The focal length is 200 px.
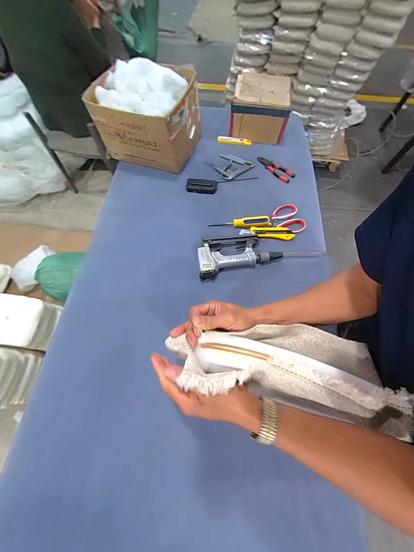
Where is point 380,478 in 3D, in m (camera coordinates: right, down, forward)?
(0.195, 0.227, 0.223)

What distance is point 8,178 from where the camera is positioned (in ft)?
4.834

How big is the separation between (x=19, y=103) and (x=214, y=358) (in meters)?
1.960

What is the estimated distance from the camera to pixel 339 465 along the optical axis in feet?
0.775

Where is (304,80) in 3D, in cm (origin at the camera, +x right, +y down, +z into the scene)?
(59.5, -119.6, 122.0)

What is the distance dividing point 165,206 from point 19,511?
0.810 m

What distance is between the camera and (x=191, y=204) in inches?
27.91

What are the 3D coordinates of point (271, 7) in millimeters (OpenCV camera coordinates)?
(304, -1273, 943)

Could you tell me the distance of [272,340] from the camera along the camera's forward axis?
1.190 feet

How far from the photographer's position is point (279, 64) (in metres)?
1.154

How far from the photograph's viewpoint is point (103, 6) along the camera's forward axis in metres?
1.147

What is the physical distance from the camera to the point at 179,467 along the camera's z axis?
471 mm

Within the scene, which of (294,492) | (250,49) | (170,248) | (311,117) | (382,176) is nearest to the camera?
(294,492)

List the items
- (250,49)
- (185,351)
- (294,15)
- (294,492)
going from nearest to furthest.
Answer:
(185,351) < (294,492) < (294,15) < (250,49)

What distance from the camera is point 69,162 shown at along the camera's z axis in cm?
169.6

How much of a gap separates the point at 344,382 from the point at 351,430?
0.183ft

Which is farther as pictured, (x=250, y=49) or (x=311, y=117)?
(x=311, y=117)

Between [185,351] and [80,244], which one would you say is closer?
[185,351]

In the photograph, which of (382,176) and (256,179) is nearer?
(256,179)

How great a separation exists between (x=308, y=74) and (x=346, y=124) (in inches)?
43.70

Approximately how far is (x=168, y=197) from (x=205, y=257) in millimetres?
294

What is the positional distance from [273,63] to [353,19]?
38.0 cm

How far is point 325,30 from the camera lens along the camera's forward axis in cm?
101.4
